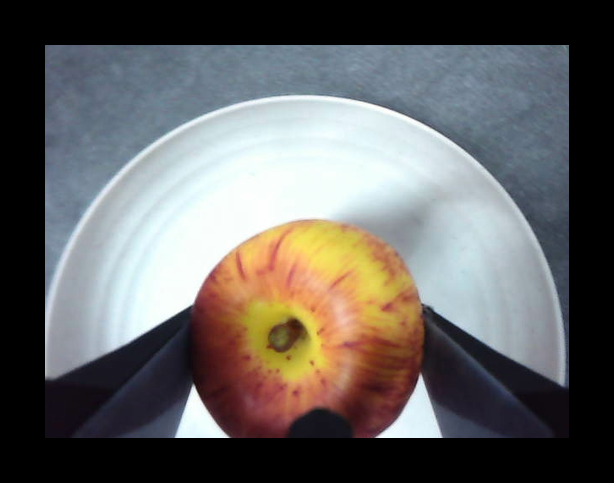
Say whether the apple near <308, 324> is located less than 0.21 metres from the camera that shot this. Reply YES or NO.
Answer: YES
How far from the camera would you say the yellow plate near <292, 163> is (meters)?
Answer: 0.18
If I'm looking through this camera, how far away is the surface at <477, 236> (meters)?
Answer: 0.16
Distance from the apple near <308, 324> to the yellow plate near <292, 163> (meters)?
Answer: 0.10
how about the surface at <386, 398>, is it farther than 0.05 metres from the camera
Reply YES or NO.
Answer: YES
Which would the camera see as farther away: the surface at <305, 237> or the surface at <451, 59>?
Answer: surface at <451, 59>
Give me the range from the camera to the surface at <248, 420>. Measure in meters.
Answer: 0.09
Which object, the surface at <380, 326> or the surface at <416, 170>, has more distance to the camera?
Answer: surface at <416, 170>
